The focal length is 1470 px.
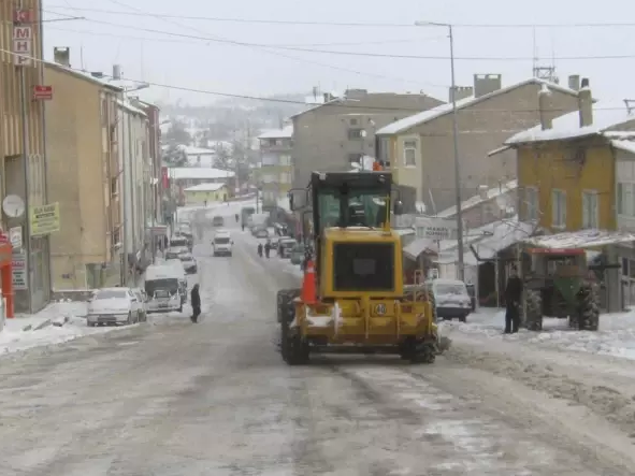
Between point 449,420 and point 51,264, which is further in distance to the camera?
point 51,264

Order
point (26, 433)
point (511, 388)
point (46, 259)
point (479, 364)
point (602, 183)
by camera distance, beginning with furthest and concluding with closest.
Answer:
point (46, 259) → point (602, 183) → point (479, 364) → point (511, 388) → point (26, 433)

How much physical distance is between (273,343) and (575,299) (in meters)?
10.9

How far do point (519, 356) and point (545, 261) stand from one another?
17.6m

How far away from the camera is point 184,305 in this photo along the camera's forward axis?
69.4 metres

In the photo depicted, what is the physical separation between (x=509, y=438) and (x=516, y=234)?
167 ft

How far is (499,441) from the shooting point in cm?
1416

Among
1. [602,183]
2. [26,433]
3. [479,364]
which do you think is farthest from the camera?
[602,183]

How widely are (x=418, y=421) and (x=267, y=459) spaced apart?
9.53 ft

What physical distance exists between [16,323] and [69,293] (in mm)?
19314

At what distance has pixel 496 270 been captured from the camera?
6387 centimetres

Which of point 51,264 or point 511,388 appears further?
point 51,264

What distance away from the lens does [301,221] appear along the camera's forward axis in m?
30.7

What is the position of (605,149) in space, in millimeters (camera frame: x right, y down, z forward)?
(10930, -3337, 56145)

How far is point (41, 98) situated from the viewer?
196 feet

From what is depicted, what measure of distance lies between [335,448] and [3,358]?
51.4 ft

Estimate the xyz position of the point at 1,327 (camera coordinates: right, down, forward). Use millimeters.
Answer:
(-8954, 2528, 41554)

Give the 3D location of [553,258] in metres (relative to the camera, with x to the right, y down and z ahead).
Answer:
(7.18, 0.62, 44.81)

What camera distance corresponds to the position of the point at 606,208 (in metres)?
56.5

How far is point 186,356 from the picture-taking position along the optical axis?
2880 centimetres

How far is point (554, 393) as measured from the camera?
18313 millimetres

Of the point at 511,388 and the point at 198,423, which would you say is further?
the point at 511,388

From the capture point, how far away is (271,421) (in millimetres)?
16329
